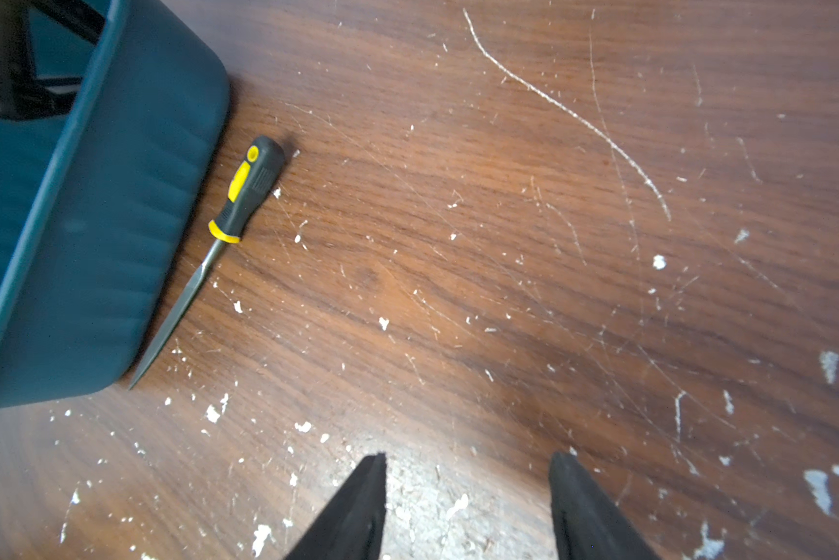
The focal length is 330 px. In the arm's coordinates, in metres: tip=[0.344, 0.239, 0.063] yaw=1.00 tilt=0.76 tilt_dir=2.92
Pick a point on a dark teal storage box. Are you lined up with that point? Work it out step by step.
Dark teal storage box: pixel (76, 277)
Going straight down, the gripper lands at: (498, 445)
Gap right in the picture: about -0.207 m
Gap up in the picture: about 0.071 m
Picture right, in the arm's axes = (cos(yaw), sin(yaw)) = (cos(1.00), sin(1.00)) = (0.540, 0.841)
Picture up, in the arm's axes = (-sin(yaw), cos(yaw)) = (-0.841, 0.540)
Move = gap right * picture right + gap up * picture up = -0.207 * (0.540, 0.841) + 0.071 * (-0.841, 0.540) = (-0.171, -0.136) m
Goal = tip + move = (0.344, 0.239) + (-0.171, -0.136) = (0.173, 0.103) m
Distance to move = sqrt((-0.171)^2 + (-0.136)^2) = 0.218 m
Lined up (within 0.02 m)? 0.218 >= 0.02, so no
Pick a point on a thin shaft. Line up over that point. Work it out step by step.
Thin shaft: pixel (193, 285)
Going straight down, the gripper lands at: (498, 445)
Gap right in the picture: about -0.193 m
Gap up in the picture: about 0.078 m
Picture right, in the arm's axes = (cos(yaw), sin(yaw)) = (cos(1.00), sin(1.00)) = (0.540, 0.841)
Picture up, in the arm's axes = (-sin(yaw), cos(yaw)) = (-0.841, 0.540)
Move = gap right * picture right + gap up * picture up = -0.193 * (0.540, 0.841) + 0.078 * (-0.841, 0.540) = (-0.170, -0.120) m
Goal = tip + move = (0.344, 0.239) + (-0.170, -0.120) = (0.174, 0.119) m
Distance to move = sqrt((-0.170)^2 + (-0.120)^2) = 0.208 m
Lined up before the move (within 0.02 m)? 0.208 >= 0.02, so no
